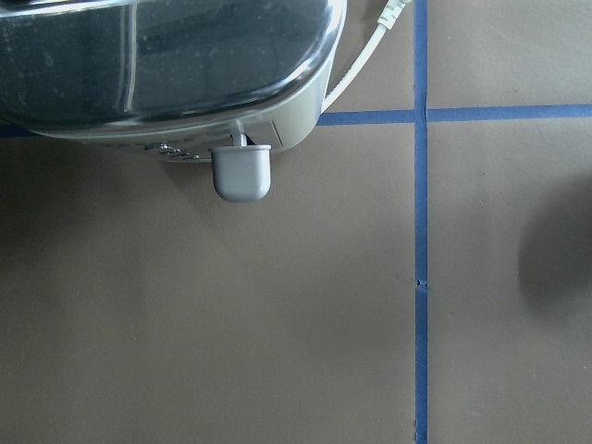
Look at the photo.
How far away does the spot at (149, 369) sit from the point where this was shot? Roughly 14.1 inches.
Need to know if the spot at (549, 64) is further from the camera than the spot at (274, 39). Yes.
The spot at (159, 303): more than 30 inches from the lens or not? No.
How far into the scene is the spot at (190, 258), counting from the camera? Roughly 13.7 inches.
